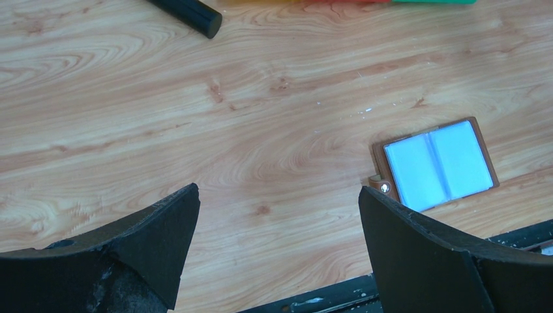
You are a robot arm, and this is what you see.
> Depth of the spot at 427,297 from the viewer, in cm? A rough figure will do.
8
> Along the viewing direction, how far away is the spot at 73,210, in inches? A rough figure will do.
14
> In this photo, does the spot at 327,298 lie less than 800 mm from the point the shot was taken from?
yes
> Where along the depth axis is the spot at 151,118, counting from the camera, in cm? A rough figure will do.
37
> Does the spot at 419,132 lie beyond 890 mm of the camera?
no
